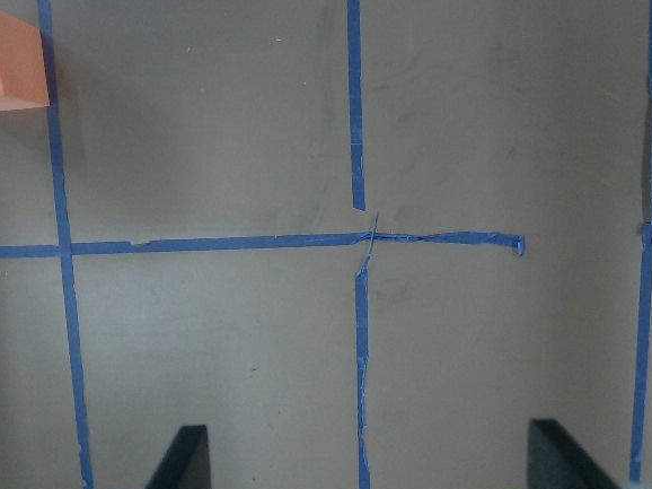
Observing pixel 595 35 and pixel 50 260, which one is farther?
pixel 50 260

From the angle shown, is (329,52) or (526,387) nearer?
(329,52)

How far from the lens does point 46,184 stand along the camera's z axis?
42.8cm

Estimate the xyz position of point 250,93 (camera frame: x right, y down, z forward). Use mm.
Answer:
(-60, -120, 417)

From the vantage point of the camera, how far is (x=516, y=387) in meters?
0.449

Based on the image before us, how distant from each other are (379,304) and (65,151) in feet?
0.936

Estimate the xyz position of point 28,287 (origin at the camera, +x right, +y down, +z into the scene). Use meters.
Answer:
(-0.250, 0.036, 0.439)

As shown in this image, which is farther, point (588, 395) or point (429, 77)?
point (588, 395)

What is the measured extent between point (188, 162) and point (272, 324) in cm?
15.1

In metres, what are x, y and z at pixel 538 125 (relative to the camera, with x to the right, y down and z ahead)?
(0.170, -0.095, 0.419)

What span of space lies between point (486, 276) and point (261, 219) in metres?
0.193

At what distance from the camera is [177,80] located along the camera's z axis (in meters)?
0.416

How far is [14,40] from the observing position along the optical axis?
14.80 inches

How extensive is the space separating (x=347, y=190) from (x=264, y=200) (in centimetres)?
6.9

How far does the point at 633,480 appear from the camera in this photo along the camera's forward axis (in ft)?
1.508

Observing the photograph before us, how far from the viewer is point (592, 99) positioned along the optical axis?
416mm

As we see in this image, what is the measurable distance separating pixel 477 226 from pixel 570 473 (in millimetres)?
326

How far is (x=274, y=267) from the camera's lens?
43.6cm

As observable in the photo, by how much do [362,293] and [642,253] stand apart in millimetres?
234

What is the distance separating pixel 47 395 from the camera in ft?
1.482

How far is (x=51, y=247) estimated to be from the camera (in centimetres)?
43.4
